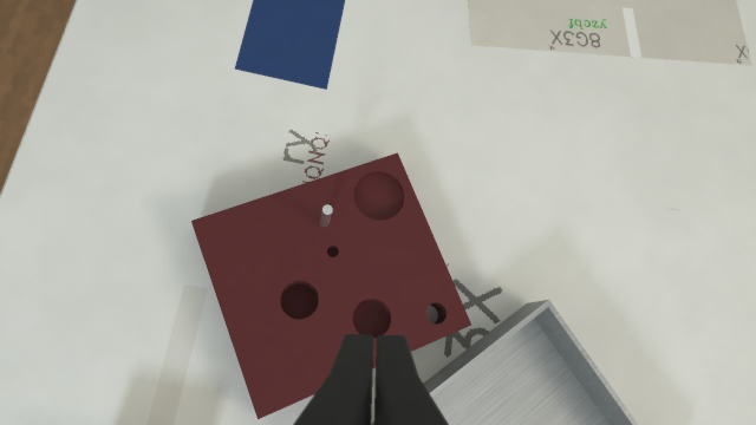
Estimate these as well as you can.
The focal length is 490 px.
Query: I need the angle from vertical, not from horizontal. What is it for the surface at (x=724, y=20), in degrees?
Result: 90
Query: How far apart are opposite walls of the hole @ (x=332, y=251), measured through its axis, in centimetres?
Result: 0.6
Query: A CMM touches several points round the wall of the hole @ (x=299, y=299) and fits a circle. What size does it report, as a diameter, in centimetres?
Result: 1.9
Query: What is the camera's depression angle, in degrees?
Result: 72
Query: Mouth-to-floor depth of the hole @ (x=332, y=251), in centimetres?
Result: 0.7
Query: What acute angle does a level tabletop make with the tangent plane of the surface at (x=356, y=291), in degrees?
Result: 0
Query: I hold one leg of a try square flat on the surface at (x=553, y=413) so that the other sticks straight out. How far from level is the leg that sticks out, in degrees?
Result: 90
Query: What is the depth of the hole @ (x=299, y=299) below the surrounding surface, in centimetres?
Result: 1.3
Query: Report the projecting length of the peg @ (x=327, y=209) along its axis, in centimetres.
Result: 2.6
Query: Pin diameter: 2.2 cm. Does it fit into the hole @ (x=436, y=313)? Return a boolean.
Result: False
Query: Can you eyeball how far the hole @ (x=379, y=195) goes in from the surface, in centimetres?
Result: 0.5
